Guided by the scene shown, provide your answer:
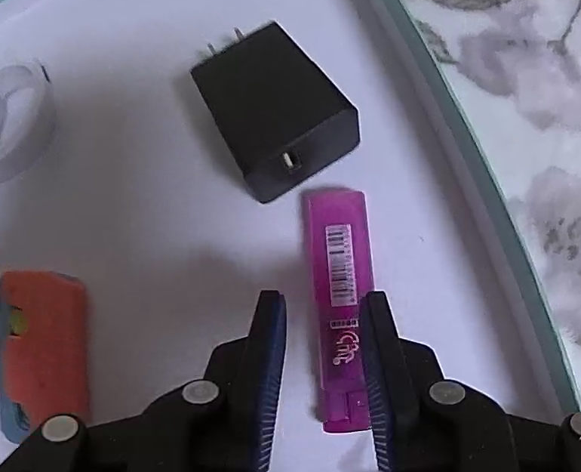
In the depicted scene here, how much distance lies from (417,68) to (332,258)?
2.99 inches

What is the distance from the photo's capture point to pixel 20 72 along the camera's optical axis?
0.621 feet

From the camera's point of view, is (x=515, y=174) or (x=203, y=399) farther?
(x=515, y=174)

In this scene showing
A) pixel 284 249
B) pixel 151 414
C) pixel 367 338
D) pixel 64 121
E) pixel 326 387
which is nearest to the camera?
pixel 151 414

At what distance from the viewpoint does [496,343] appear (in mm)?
148

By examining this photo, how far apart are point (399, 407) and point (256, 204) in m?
0.11

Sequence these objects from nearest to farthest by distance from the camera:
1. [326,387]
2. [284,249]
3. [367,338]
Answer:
[367,338], [326,387], [284,249]

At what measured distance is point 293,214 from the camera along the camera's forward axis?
169 millimetres

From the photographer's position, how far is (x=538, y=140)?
0.16m

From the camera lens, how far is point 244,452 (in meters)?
0.07

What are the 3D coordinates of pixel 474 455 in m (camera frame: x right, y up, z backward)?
(0.030, -0.037, -0.067)

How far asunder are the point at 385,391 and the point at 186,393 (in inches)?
1.49

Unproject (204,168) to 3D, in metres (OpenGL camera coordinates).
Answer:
(-0.034, 0.026, -0.178)

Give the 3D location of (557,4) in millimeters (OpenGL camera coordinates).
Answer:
(126, 107, -173)

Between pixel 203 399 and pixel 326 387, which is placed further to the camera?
pixel 326 387

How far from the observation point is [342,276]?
0.15 metres

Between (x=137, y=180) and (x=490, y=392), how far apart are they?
0.16 m

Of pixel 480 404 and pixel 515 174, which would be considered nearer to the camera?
pixel 480 404

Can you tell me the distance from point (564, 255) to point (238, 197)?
125 mm

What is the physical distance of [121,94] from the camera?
19.2cm

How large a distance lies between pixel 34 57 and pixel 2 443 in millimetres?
195

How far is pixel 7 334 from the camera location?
156 millimetres

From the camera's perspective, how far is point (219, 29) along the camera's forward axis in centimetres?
19.2
